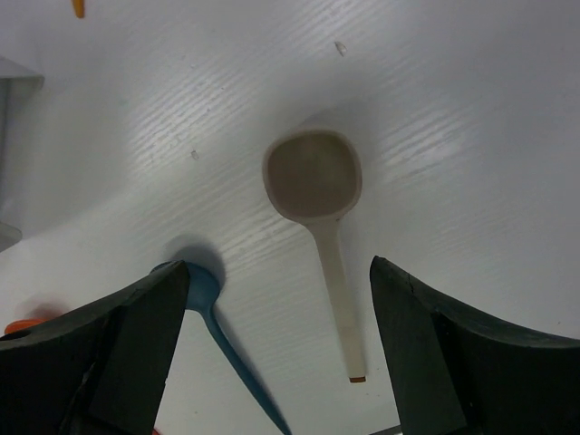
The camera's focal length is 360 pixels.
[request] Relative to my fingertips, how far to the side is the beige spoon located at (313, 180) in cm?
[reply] Something like 1.6 centimetres right.
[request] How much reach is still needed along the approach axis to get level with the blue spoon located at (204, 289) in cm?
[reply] 2.8 centimetres in the pointing direction.
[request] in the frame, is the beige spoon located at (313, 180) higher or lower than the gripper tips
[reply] The beige spoon located at (313, 180) is higher in the frame.
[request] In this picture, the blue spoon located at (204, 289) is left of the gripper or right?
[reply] Pretty sure it's left.
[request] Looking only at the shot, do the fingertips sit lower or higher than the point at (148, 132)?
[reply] In the shot, the fingertips appear lower than the point at (148, 132).
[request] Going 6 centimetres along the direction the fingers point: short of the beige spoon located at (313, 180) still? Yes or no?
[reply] No.
